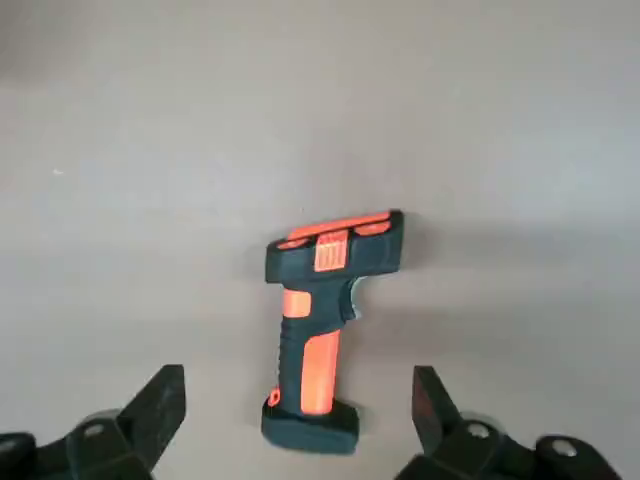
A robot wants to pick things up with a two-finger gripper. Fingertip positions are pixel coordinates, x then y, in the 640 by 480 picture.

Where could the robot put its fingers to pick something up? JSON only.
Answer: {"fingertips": [[270, 321], [355, 331]]}

